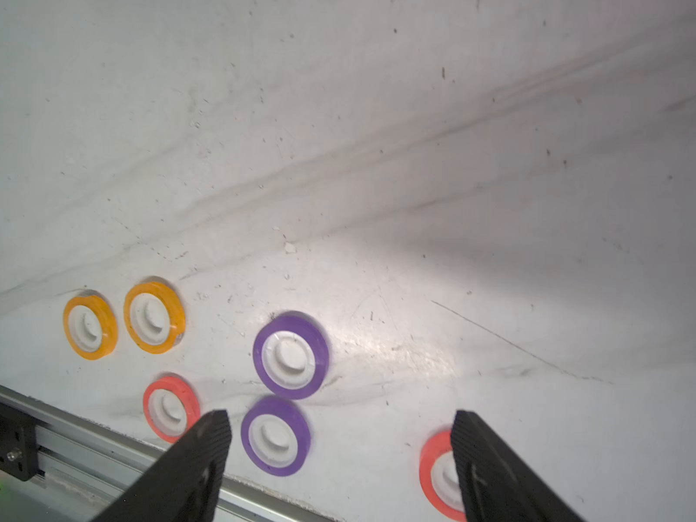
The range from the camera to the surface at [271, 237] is 0.196 m.
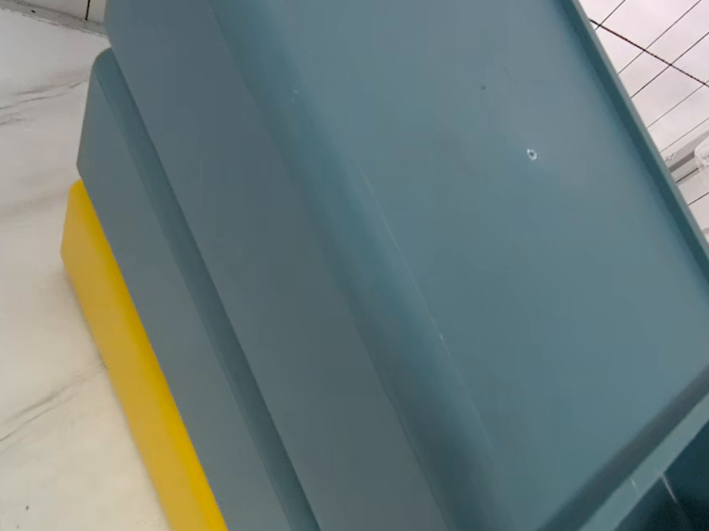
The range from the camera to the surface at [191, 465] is 0.233 m.
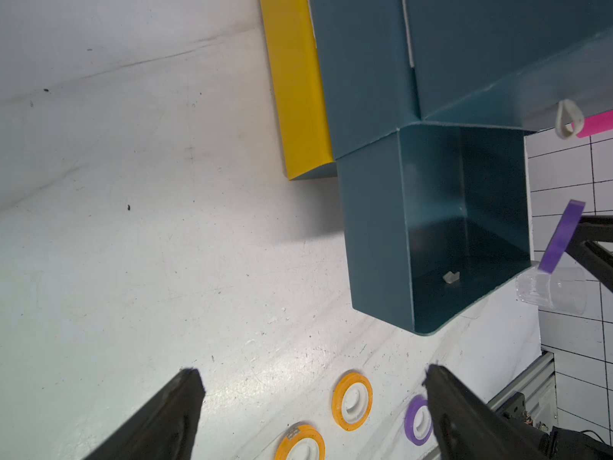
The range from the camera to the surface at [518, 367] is 0.562 m.
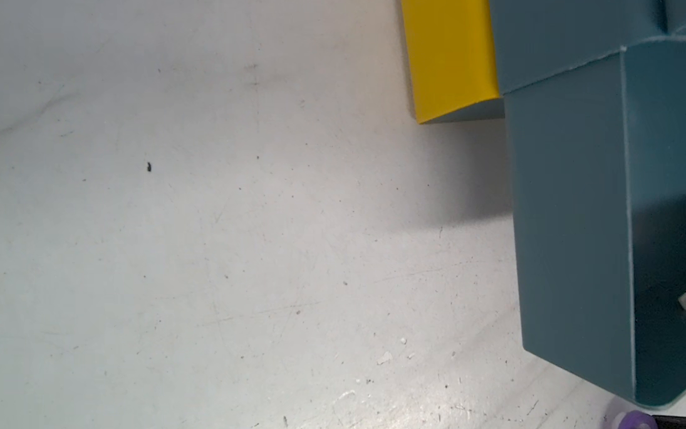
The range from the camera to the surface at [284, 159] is 0.222 m.
